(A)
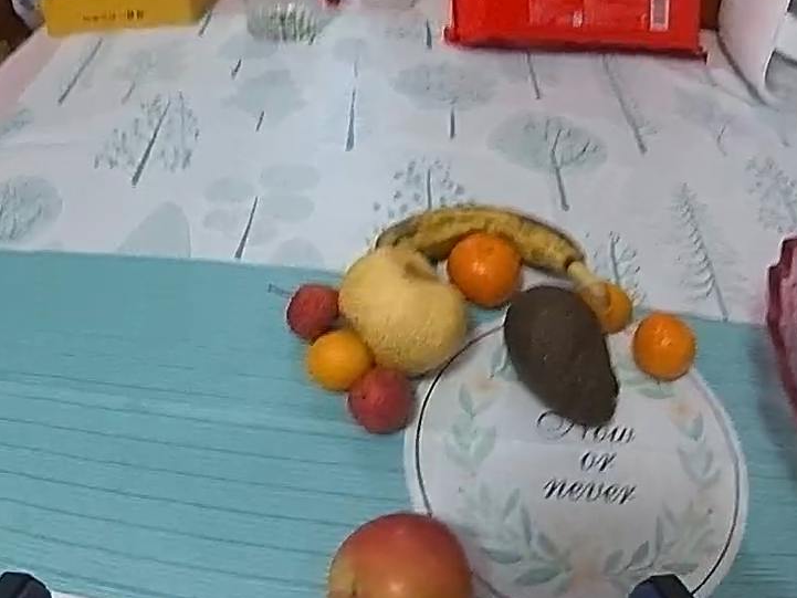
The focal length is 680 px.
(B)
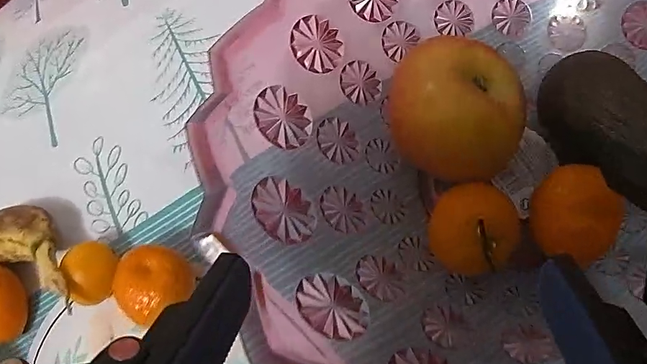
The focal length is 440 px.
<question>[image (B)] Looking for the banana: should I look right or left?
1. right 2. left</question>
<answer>2.</answer>
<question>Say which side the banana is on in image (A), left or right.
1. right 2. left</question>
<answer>1.</answer>
